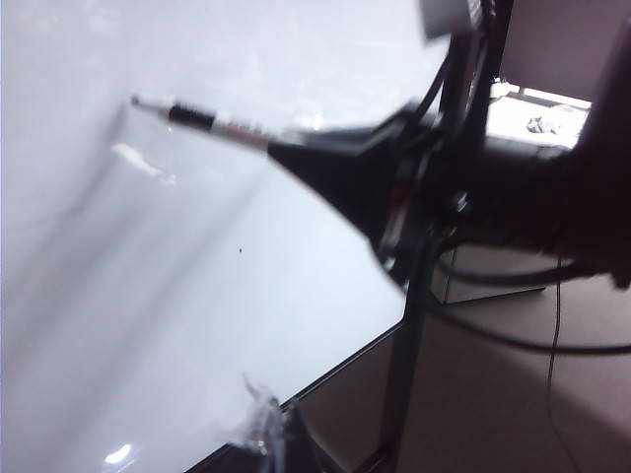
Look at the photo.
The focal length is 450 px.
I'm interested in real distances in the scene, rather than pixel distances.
Prompt: What is the direct line distance between the point at (457, 311) and the point at (549, 321)?
Response: 0.347 meters

Prompt: Estimate how far from the lens the point at (299, 205) is.
Response: 0.431 meters

Prompt: Work out how far the point at (156, 294) is from the camera's viewpoint.
Response: 0.358 meters

